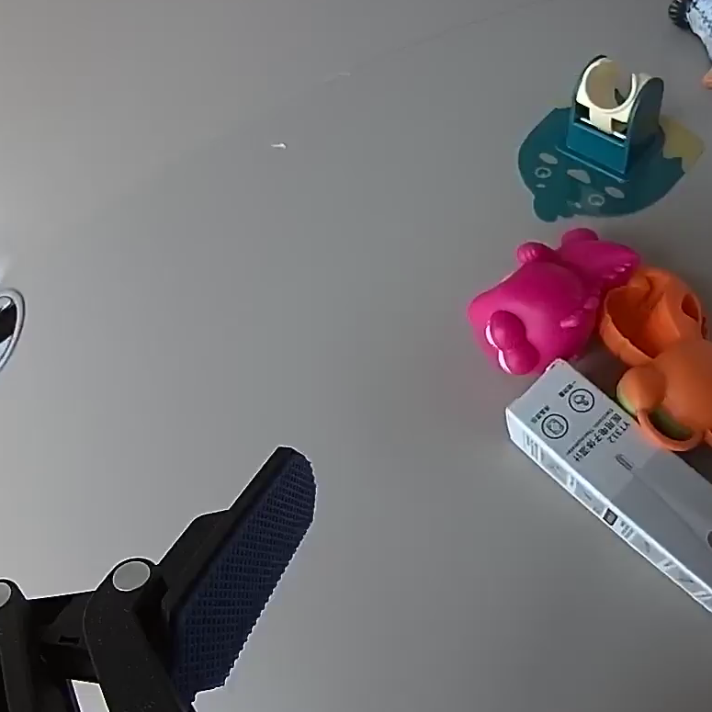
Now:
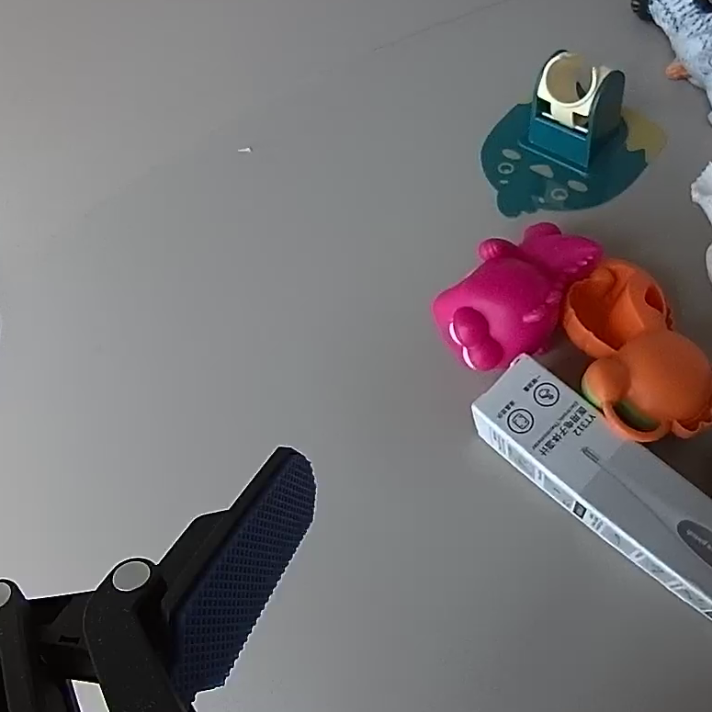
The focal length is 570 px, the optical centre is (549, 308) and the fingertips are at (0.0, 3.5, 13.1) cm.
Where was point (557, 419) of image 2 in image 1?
[591, 425]
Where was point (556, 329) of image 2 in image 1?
[592, 335]
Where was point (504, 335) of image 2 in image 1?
[541, 340]
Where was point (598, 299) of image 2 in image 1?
[634, 307]
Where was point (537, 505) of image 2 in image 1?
[567, 512]
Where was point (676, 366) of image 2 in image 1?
[711, 375]
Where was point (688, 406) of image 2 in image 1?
out of view
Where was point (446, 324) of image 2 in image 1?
[481, 327]
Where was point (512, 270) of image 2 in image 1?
[549, 275]
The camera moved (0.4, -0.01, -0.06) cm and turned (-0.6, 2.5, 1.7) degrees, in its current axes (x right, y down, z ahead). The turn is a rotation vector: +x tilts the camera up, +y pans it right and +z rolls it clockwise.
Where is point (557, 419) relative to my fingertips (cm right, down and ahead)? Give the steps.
Same point in image 1: (591, 425)
Lens distortion: too large to triangulate
Depth ≈ 17.4 cm
Right of the camera = (x - centre x) × depth / focal length = (557 - 549) × 17.4 / 570 = 0.2 cm
Down from the camera = (y - centre y) × depth / focal length = (419 - 308) × 17.4 / 570 = 3.4 cm
Offset = (right, down, depth) - fingertips = (0.2, 3.4, 17.4) - (0.0, 3.5, 13.1) = (0.2, -0.1, 4.3) cm
If I closed now, would that point be between the fingertips? no
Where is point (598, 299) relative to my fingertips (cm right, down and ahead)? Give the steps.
Same point in image 1: (634, 307)
Lens distortion: small
Without the rotation = (634, 307) rotated by (0.6, -2.5, -1.7) degrees = (609, 299)
Disparity in x = 609 - 598 = 11 px
Pixels from centre = 609 - 549 = 60 px
Depth = (focal length × move right - pixels from centre × move ahead) / disparity = (570 × 0.4 - 60 × (-0.06)) / 11 = (228 - (-3.6)) / 11 = 231.6 / 11 = 21.1 cm
Right of the camera = (x - centre x) × depth / focal length = (598 - 549) × 21.1 / 570 = 1.8 cm
Down from the camera = (y - centre y) × depth / focal length = (299 - 308) × 21.1 / 570 = -0.3 cm
Offset = (right, down, depth) - fingertips = (1.8, -0.3, 21.1) - (0.0, 3.5, 13.1) = (1.8, -3.8, 8.0) cm
If I closed now, would that point be between the fingertips? no
